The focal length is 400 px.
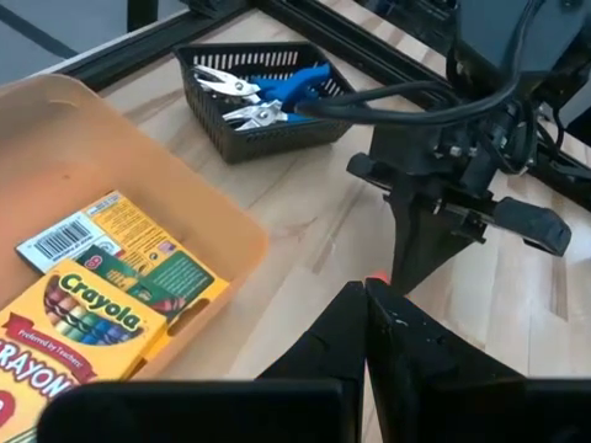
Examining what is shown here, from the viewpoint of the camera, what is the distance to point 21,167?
0.982 feet

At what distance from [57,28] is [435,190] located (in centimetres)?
206.1

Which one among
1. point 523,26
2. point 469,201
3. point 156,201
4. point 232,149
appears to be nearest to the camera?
point 523,26

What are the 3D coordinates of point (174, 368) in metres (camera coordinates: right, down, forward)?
(-0.075, 0.092, 0.253)

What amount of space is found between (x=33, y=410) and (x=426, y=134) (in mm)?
250

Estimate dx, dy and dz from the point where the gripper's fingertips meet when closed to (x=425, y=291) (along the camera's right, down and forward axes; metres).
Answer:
(0.097, 0.042, 0.239)

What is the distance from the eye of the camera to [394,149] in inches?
9.65

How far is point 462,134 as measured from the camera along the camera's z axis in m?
0.248

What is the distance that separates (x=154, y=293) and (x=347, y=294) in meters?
0.200

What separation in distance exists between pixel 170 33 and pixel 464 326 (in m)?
0.422

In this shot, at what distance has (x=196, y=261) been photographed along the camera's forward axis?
28.4cm

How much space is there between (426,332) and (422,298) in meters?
0.290

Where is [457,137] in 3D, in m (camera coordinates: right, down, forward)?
(0.103, -0.054, 0.247)

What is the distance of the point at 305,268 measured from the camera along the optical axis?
326mm

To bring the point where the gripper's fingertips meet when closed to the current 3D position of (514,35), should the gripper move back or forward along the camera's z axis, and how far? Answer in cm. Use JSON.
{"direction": "forward", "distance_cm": 9.3}

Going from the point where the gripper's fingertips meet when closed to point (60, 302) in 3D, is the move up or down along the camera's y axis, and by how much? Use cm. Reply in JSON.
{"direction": "down", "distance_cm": 2.5}

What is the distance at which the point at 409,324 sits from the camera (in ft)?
0.242

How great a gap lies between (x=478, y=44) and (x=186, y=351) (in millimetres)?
251

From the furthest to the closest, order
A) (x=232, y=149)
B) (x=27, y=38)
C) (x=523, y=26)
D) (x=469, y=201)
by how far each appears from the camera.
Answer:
(x=27, y=38) > (x=232, y=149) > (x=469, y=201) > (x=523, y=26)

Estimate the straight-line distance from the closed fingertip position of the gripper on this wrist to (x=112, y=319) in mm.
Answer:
181

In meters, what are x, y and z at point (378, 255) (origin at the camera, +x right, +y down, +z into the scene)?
(0.076, 0.031, 0.356)

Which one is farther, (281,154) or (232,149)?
(281,154)

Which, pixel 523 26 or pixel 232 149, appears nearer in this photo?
pixel 523 26

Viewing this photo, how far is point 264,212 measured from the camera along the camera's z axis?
1.143 ft

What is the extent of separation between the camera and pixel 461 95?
0.262m

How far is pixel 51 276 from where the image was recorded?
0.792 feet
